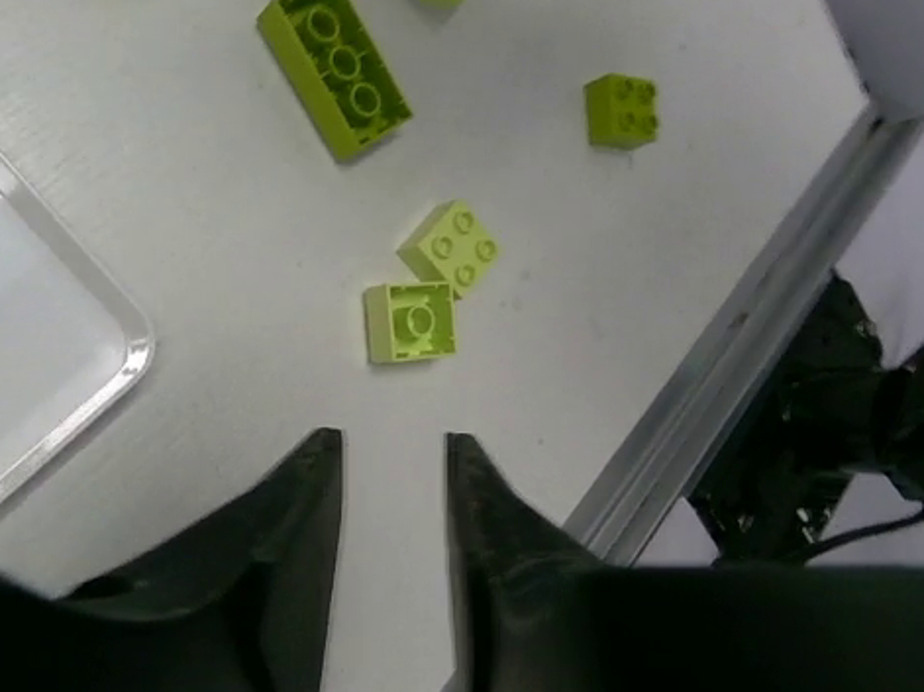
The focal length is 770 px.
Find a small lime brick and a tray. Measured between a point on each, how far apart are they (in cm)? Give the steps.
Small lime brick: at (620, 104), depth ~ 38.6 cm
Tray: at (24, 340), depth ~ 25.7 cm
Gap across the image ~ 26.4 cm
Depth gap = 38.6 - 25.7 = 12.9 cm
Straight-line distance = sqrt(gap across the image**2 + depth gap**2) = sqrt(26.4**2 + 12.9**2) = 29.4 cm
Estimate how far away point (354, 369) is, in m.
0.33
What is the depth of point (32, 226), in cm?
25.8
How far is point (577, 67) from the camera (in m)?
0.40
